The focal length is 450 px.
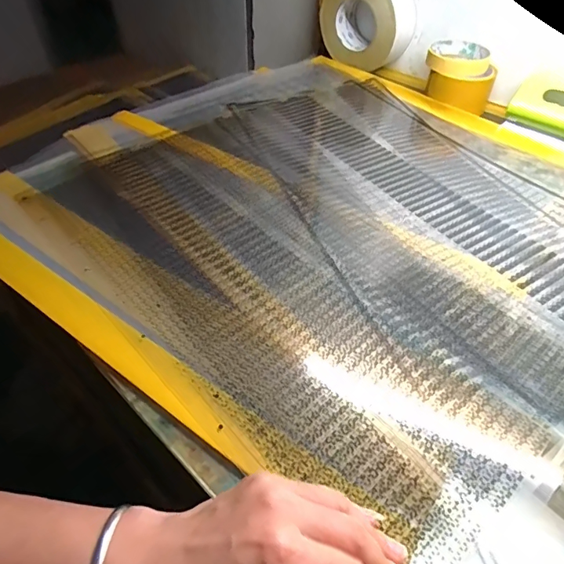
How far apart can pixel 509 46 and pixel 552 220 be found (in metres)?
0.35

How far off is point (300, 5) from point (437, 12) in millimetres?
355

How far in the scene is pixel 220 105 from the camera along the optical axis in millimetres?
634

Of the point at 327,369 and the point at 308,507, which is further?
the point at 327,369

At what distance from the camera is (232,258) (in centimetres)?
41.2

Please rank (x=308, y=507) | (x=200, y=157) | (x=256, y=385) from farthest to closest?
(x=200, y=157) > (x=256, y=385) > (x=308, y=507)

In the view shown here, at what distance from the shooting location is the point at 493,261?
41.3 cm

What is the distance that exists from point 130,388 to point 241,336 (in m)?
0.09

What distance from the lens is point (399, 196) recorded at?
487mm

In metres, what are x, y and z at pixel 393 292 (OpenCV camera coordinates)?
(0.096, 0.009, 0.386)

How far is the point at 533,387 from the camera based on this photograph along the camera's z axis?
0.32 m

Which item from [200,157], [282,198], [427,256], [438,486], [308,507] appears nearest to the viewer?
[308,507]

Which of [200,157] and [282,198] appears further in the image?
[200,157]

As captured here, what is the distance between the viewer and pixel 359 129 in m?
0.59

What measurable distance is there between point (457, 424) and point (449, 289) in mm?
127

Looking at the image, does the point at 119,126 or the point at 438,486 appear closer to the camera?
the point at 438,486

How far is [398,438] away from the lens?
11.67 inches

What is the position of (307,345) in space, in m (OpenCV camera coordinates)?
(0.020, 0.049, 0.346)

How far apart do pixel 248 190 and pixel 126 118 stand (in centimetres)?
23.9

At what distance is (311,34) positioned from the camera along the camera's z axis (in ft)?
3.07

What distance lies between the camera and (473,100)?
62.2cm

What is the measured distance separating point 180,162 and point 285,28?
0.59 m

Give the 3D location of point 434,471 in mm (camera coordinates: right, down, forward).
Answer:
(95, 117, 284)
